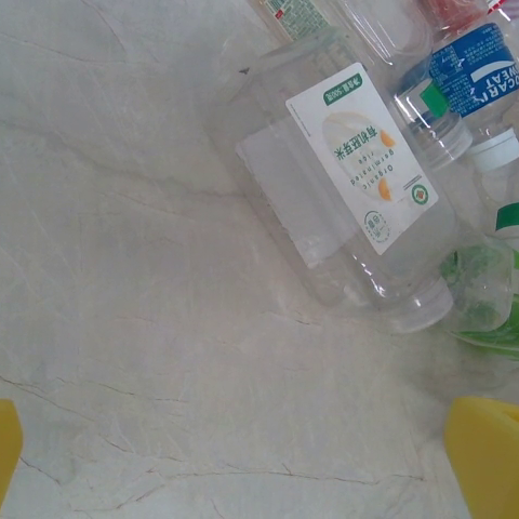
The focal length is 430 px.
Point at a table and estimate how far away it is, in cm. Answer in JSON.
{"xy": [51, 269], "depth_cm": 18.8}
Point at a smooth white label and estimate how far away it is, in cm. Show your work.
Position in the image: (364, 162)
Edges: (321, 81), (407, 228)
Span in pixels = √((407 − 321)² + (228 − 81)²) = 170 px
True span ≈ 8.5 cm
Depth = focal length × true span / span in pixels = 430 × 8.5 / 170 = 21.5 cm
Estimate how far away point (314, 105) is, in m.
0.203
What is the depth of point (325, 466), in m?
0.230
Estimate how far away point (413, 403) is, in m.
0.265
